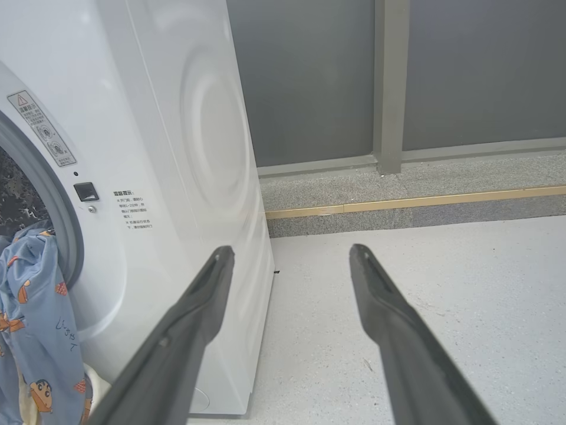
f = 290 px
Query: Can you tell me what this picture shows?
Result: A gripper's two dark fingers reach toward a pale floor beside a white front-loading machine with blue patterned fabric hanging out, with grey panels behind.
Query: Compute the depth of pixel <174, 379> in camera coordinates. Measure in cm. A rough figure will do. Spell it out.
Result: Six centimetres
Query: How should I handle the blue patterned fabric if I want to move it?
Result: Grip a loose fold and pull it gently so it doesn't snag or tear.
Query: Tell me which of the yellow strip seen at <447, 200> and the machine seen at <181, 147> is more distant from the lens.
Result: The yellow strip
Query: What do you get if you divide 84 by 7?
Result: 12
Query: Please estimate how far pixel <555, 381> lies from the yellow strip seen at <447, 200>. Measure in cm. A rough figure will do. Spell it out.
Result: Sixty centimetres
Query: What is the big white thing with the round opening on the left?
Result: A front-loading washing machine
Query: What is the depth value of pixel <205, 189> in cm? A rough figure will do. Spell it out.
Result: Forty-three centimetres
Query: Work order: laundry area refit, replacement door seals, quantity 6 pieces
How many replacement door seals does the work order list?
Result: 6 pieces
